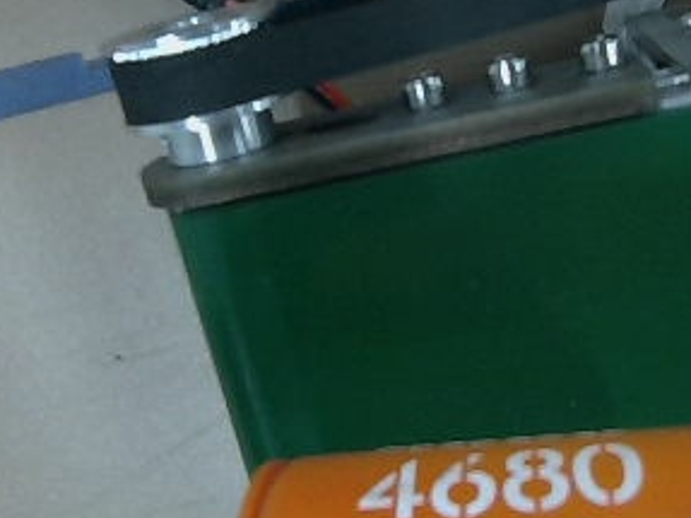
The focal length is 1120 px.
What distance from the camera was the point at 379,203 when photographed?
172mm

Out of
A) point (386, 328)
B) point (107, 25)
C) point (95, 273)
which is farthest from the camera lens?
point (95, 273)

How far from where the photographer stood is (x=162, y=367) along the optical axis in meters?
0.266

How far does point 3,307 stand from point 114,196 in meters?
0.037

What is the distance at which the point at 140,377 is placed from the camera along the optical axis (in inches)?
10.53

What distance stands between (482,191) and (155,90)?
0.169ft

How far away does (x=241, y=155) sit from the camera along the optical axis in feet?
0.568

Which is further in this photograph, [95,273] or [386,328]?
[95,273]

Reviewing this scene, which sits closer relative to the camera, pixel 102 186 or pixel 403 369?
pixel 403 369

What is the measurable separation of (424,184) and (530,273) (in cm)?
2.3

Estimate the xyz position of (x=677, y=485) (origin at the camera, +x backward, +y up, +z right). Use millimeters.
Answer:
(-131, -27, 39)

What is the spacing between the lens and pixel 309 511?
0.140 meters

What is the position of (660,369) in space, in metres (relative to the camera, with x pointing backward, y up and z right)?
(-0.182, -0.018, 0.052)

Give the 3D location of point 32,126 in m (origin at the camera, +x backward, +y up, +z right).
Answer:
(-0.248, 0.029, -0.067)

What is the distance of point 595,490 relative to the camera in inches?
5.23

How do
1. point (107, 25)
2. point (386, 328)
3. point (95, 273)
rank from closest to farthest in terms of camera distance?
point (386, 328), point (107, 25), point (95, 273)

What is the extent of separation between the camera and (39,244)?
257 mm

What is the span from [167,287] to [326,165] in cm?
9.9

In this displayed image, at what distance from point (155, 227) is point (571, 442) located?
13.6 cm

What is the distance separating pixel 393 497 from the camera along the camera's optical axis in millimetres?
139

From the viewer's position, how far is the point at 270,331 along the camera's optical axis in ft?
0.596

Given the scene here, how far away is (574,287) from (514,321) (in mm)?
11
